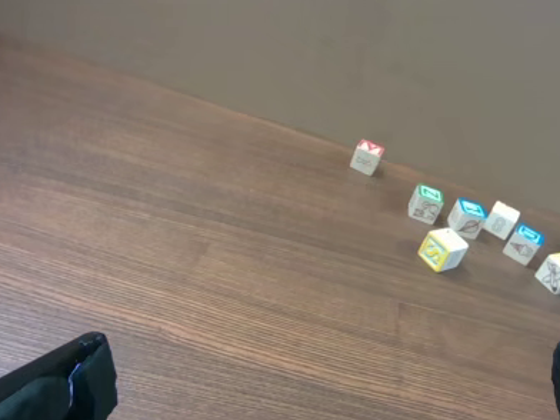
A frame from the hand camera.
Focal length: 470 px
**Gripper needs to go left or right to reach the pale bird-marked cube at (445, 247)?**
Right.

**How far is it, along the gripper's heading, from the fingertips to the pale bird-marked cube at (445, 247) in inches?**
11.7in.

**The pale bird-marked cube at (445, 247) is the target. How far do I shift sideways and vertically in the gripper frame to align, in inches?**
Right: 3.7in, down: 6.5in.

